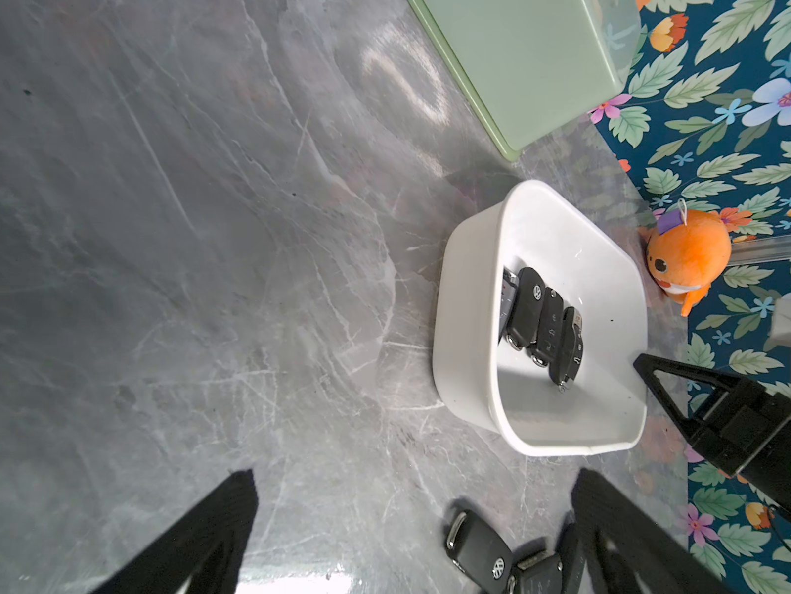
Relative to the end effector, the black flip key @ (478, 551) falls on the right.
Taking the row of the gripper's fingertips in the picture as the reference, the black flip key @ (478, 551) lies below it.
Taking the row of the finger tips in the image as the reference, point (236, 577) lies below it.
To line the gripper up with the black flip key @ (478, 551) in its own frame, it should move 4 centimeters to the right and 16 centimeters down.
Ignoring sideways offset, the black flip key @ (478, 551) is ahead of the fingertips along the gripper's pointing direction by 7 centimeters.
